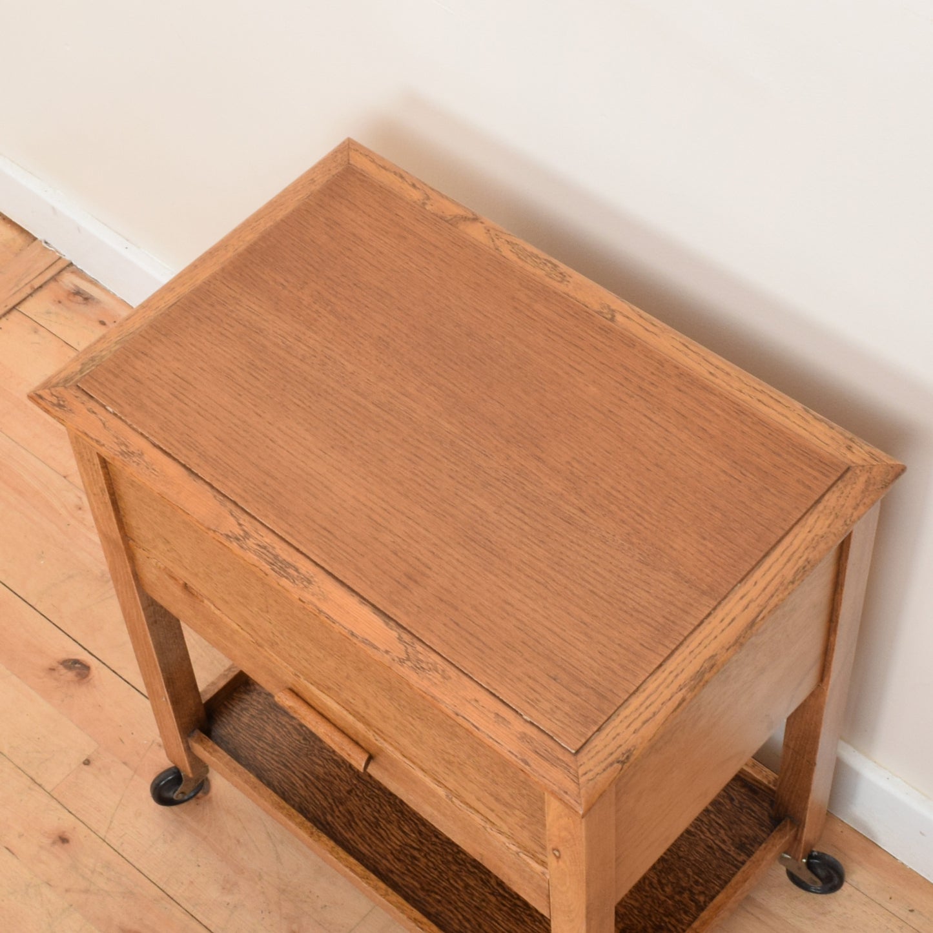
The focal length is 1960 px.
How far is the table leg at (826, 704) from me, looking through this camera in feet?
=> 4.7
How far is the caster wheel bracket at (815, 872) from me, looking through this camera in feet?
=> 5.3
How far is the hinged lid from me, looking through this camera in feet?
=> 4.2
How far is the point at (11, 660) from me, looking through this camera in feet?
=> 5.9
